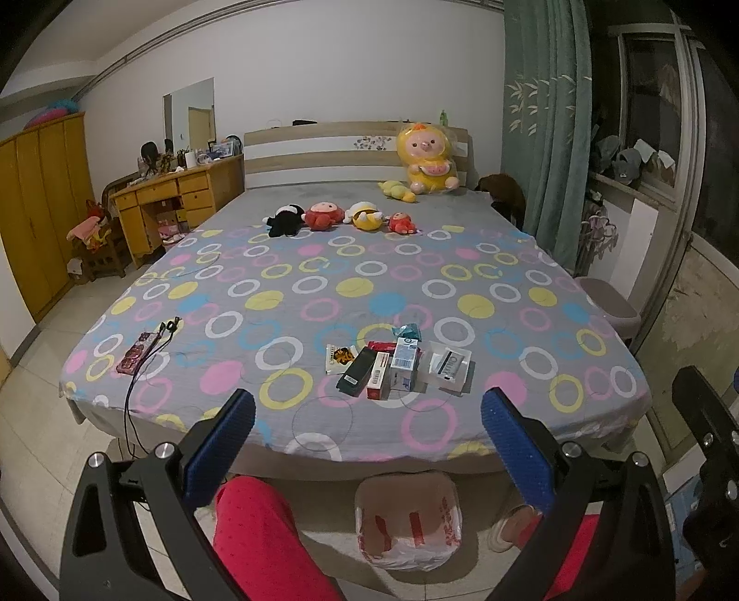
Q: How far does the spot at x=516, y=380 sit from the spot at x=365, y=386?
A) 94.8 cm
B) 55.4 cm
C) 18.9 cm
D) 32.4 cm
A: D
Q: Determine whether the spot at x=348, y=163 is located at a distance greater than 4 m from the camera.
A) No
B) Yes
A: A
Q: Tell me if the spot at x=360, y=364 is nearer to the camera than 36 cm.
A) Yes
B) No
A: B
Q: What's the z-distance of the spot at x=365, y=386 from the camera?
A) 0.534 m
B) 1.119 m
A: A
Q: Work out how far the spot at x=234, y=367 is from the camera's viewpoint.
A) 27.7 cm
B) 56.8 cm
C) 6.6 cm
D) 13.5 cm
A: B
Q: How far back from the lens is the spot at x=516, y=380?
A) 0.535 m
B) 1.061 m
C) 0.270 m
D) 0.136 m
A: A
